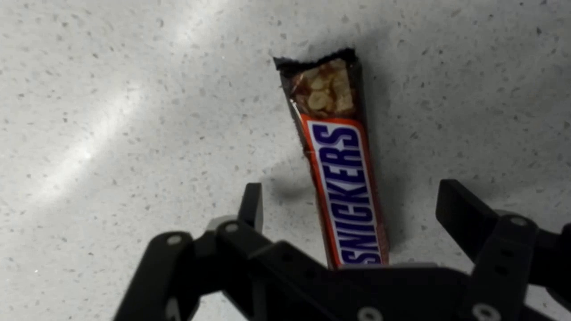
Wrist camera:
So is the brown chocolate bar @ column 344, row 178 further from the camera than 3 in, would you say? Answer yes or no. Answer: Yes.
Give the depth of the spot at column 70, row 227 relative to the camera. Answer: Depth: 18.8 cm.
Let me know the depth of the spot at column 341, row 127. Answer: The depth is 13.6 cm.
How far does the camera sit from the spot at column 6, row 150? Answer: I'd estimate 17.4 cm.
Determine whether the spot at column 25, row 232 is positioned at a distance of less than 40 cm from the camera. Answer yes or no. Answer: Yes.
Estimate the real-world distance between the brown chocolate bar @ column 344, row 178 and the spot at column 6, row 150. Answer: Just about 17.9 cm.
